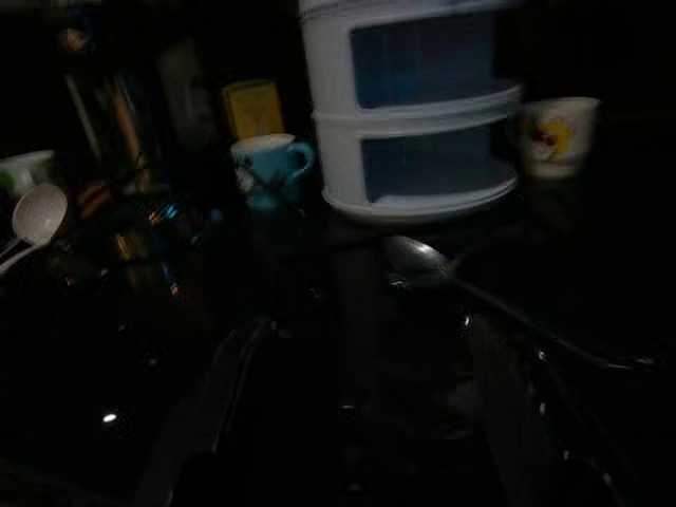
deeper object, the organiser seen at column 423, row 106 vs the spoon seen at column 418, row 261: The organiser
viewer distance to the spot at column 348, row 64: 408 millimetres
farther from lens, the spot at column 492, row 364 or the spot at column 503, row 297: The spot at column 503, row 297
